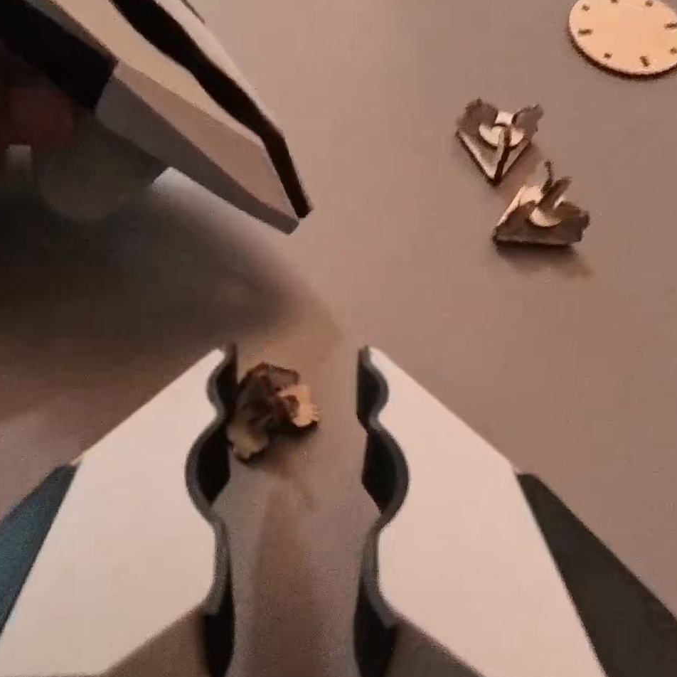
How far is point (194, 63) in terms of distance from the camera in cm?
17.0

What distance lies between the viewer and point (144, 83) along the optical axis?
0.143 metres

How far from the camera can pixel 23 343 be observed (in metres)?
0.187

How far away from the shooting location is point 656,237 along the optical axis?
23.3 centimetres

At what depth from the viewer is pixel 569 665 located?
0.063m

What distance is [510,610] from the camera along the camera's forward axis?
69 mm

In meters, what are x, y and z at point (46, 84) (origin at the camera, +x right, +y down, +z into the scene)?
(-0.075, -0.063, 0.150)

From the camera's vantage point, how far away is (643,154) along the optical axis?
9.92 inches

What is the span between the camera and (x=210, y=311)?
7.86 inches

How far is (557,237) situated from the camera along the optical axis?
22.1cm
